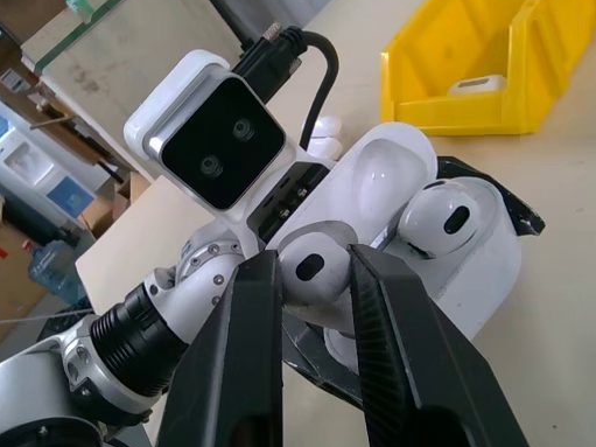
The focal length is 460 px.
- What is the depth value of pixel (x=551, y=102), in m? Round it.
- about 0.32 metres
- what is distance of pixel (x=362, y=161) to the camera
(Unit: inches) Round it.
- about 5 inches
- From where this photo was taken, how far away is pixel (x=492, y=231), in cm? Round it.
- about 13 centimetres
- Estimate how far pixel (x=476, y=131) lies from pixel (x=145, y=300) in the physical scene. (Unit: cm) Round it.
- about 25 centimetres
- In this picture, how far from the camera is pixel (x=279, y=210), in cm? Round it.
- about 18 centimetres
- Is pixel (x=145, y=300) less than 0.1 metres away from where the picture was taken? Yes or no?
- no
